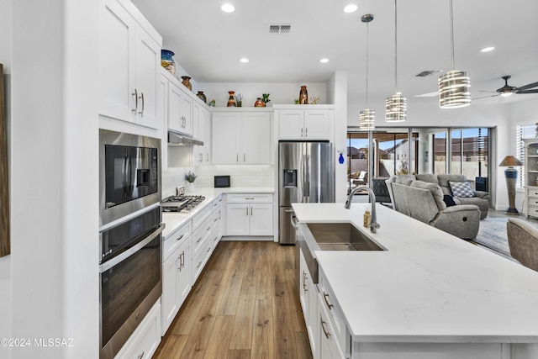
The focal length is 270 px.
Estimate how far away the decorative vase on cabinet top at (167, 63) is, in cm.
297.5
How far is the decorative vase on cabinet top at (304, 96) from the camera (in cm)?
470.3
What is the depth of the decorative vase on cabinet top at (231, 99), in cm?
490.6
